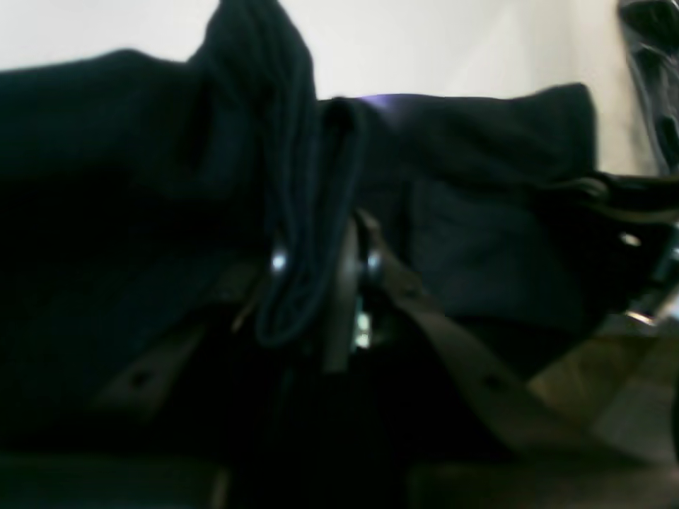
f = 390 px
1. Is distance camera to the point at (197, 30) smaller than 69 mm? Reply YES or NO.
NO
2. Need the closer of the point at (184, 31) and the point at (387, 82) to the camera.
I'd say the point at (184, 31).
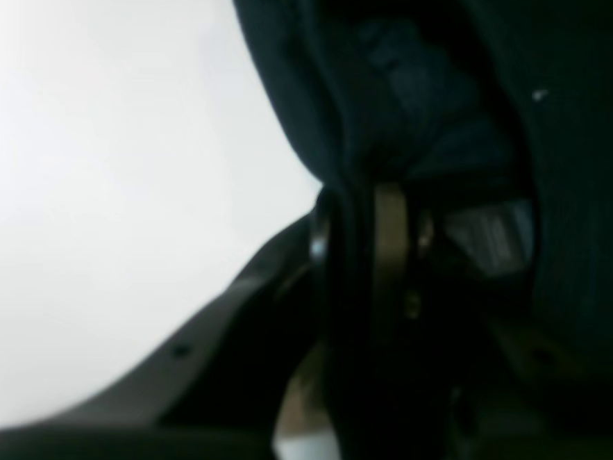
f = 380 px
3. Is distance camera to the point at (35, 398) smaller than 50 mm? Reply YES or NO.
NO
